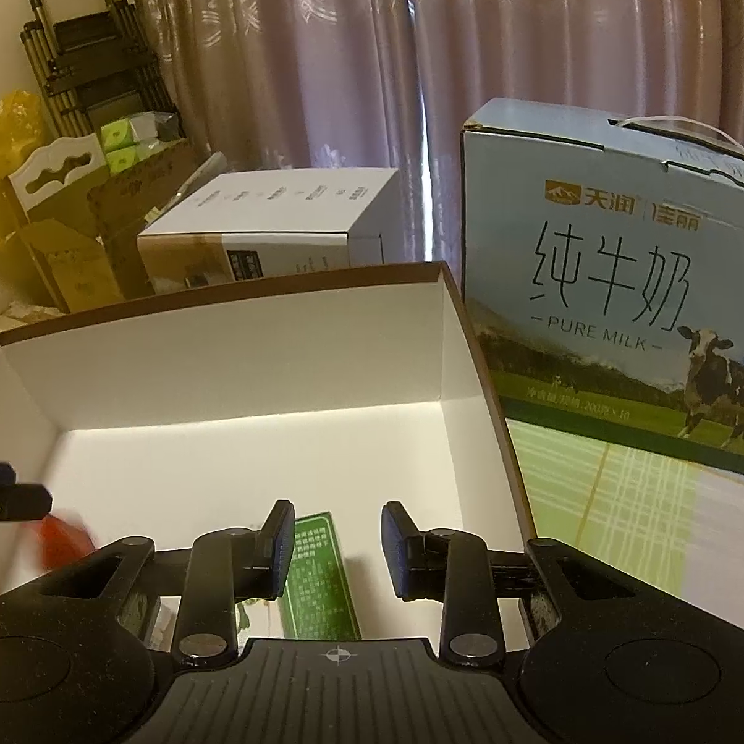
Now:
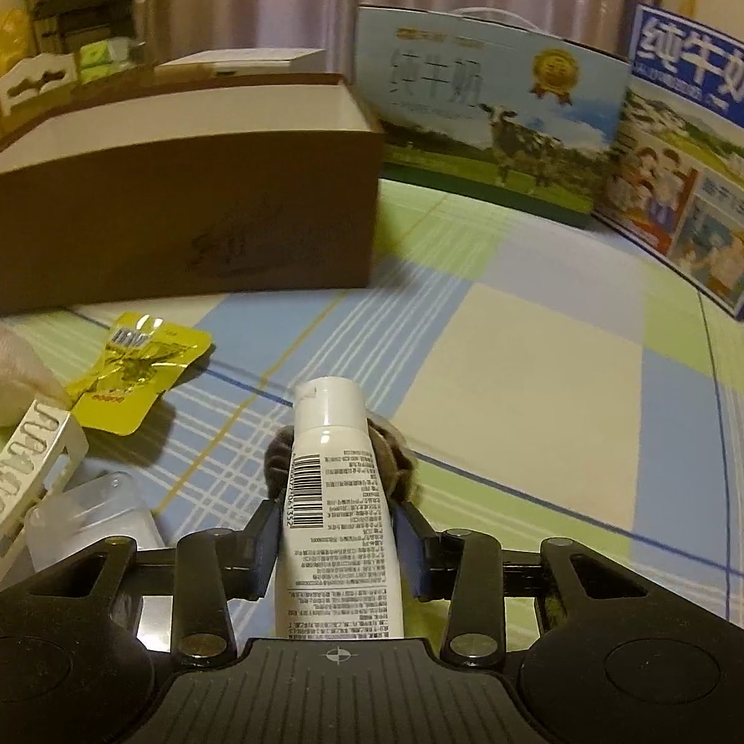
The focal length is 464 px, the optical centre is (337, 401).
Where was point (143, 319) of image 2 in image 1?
out of view
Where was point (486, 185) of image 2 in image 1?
[663, 435]
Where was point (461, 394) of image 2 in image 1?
out of view
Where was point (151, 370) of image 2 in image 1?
out of view
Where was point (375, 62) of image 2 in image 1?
[504, 244]
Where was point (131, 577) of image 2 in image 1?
on the gripper
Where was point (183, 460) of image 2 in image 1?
out of view
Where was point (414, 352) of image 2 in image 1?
out of view
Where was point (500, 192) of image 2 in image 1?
[682, 444]
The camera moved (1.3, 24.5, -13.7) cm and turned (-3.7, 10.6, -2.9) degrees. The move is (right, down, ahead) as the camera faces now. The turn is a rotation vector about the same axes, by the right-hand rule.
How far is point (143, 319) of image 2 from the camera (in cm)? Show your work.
Same point in image 1: out of view, so can't triangulate
Depth: about 27.9 cm
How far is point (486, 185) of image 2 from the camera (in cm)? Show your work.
Same point in image 1: (663, 435)
Lens distortion: too large to triangulate
Depth: about 43.6 cm
